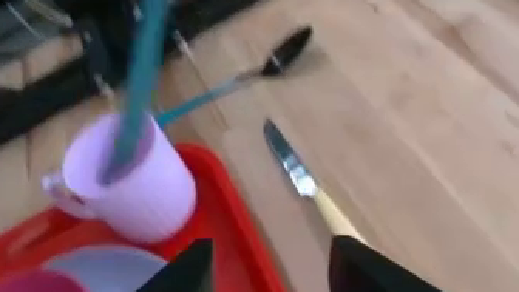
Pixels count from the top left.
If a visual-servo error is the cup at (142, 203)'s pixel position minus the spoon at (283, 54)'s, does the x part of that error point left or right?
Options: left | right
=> left
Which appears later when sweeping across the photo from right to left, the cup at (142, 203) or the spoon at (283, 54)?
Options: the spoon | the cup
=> the cup
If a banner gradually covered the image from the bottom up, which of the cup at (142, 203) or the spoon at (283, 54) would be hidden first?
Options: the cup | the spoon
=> the cup
